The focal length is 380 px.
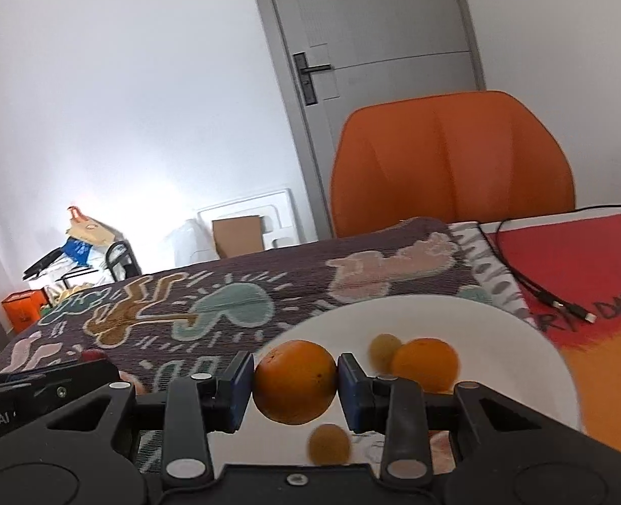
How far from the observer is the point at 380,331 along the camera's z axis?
0.863 feet

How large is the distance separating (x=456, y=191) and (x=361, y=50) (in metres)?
1.040

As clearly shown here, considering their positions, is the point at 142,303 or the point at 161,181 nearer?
the point at 142,303

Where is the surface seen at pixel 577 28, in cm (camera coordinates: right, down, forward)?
(68.2, -58.0, 64.8)

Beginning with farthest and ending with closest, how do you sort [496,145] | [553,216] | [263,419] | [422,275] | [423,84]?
[423,84] → [496,145] → [553,216] → [422,275] → [263,419]

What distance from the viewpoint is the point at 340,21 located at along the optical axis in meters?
1.385

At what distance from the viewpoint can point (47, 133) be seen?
5.443 feet

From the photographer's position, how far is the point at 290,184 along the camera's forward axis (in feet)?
5.574

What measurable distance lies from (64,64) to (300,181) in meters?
1.436

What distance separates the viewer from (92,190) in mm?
1786

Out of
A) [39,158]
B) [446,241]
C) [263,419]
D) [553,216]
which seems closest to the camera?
[263,419]

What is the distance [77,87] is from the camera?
61.18 inches

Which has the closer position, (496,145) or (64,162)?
(496,145)

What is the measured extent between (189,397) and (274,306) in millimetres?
294

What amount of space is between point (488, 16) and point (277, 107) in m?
0.983

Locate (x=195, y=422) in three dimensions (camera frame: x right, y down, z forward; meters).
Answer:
(-0.024, 0.035, 0.070)

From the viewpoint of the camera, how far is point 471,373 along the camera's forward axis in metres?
0.215

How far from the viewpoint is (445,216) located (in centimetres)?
70.1

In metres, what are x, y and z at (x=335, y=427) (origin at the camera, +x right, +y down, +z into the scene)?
(0.015, 0.096, 0.193)

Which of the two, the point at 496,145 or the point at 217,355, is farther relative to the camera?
the point at 496,145

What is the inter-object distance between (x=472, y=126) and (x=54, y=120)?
202.1cm

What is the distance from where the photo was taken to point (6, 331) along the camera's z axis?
207.5 cm
